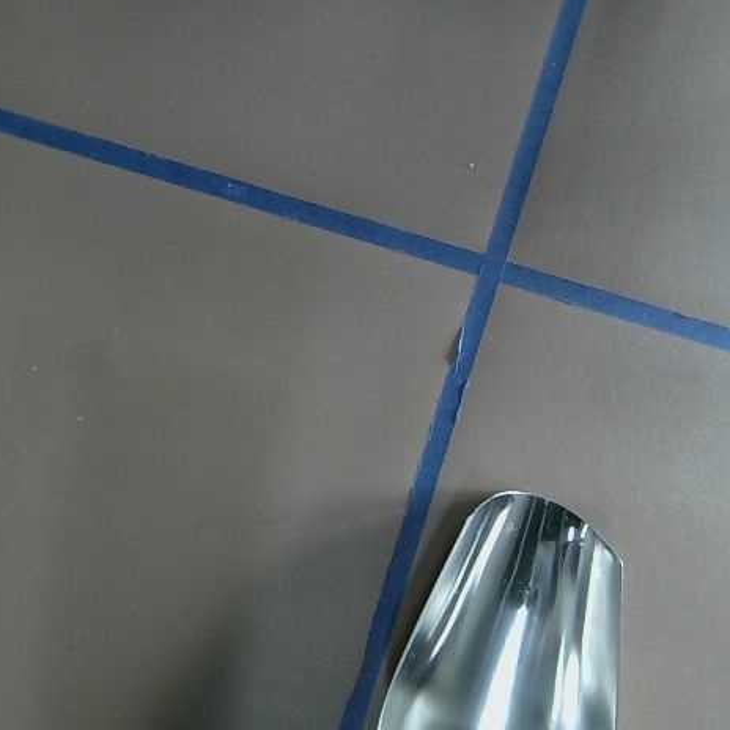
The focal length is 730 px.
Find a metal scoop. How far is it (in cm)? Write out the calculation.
Position in the image: (510, 620)
Edges: (422, 610), (620, 610)
Apparent size = 620 - 422 = 198 px
Real size ≈ 8.7 cm
Depth = focal length * real size / apparent size = 730 * 8.7 / 198 = 32.1 cm
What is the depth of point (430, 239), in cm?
32.8
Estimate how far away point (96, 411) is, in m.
0.329
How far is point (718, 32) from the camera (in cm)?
32.8
